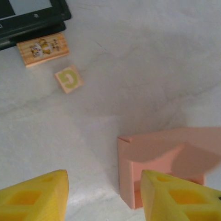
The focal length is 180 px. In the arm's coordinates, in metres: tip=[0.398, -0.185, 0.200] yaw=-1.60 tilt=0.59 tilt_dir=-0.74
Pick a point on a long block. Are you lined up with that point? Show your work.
Long block: at (42, 48)
Going straight down, the gripper lands at: (53, 134)
Error right in the picture ≈ -0.014 m
Error up in the picture ≈ 0.114 m
Picture right, in the arm's axes = (cos(yaw), sin(yaw)) = (cos(-1.60), sin(-1.60)) = (-0.029, -1.000)
Picture up, in the arm's axes = (-sin(yaw), cos(yaw)) = (1.000, -0.029)
Move = error right × picture right + error up × picture up = -0.014 × (-0.029, -1.000) + 0.114 × (1.000, -0.029) = (0.114, 0.011) m
Target = tip + move = (0.398, -0.185) + (0.114, 0.011) = (0.512, -0.174) m
Length of the move = √(0.114² + 0.011²) = 0.115 m
Lined up (within 0.02 m)? 0.115 ≥ 0.02, so no
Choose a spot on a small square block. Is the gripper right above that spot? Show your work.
Small square block: at (68, 79)
Going straight down, the gripper lands at: (53, 134)
Error right in the picture ≈ 0.019 m
Error up in the picture ≈ 0.076 m
Picture right, in the arm's axes = (cos(yaw), sin(yaw)) = (cos(-1.60), sin(-1.60)) = (-0.029, -1.000)
Picture up, in the arm's axes = (-sin(yaw), cos(yaw)) = (1.000, -0.029)
Move = error right × picture right + error up × picture up = 0.019 × (-0.029, -1.000) + 0.076 × (1.000, -0.029) = (0.075, -0.021) m
Target = tip + move = (0.398, -0.185) + (0.075, -0.021) = (0.473, -0.206) m
Length of the move = √(0.075² + (-0.021)²) = 0.078 m
Lined up (within 0.02 m)? 0.078 ≥ 0.02, so no
